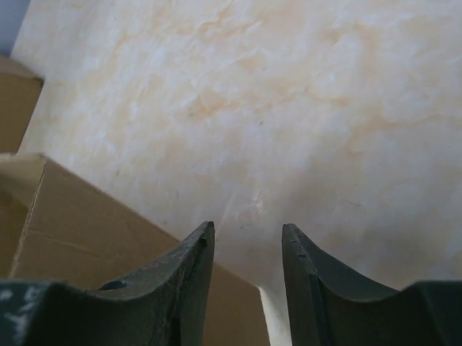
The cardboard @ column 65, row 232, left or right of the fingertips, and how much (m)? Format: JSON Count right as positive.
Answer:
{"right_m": -0.072}
